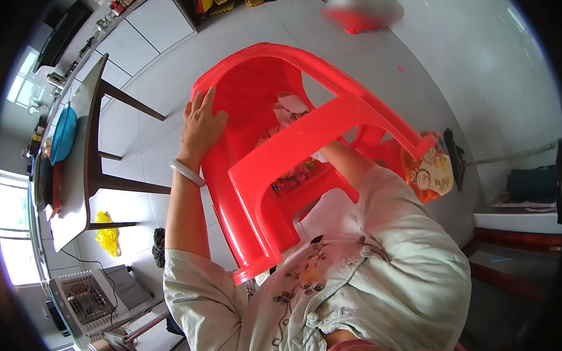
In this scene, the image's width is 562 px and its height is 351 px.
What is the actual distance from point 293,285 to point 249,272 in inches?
4.40

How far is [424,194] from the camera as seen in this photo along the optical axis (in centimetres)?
55.4

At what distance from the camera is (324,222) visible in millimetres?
569

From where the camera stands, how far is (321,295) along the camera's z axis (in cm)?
21.1

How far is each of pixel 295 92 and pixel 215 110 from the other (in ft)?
0.857

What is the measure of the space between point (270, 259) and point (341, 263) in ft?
0.372

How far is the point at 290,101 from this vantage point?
21.84 inches

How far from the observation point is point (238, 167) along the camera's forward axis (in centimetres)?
24.5

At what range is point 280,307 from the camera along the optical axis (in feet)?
0.764

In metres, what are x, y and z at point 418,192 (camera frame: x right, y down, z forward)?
(0.507, 0.060, 0.561)

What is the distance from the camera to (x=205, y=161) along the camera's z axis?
11.81 inches

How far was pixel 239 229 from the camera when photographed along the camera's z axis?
0.241m

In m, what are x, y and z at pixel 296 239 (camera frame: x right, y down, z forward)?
(0.046, 0.193, 0.543)

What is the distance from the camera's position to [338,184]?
22.06 inches

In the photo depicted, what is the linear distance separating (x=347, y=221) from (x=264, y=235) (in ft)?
1.344

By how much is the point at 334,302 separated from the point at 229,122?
575mm

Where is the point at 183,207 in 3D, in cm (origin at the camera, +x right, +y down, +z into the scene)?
(-14.1, 4.6, 24.6)
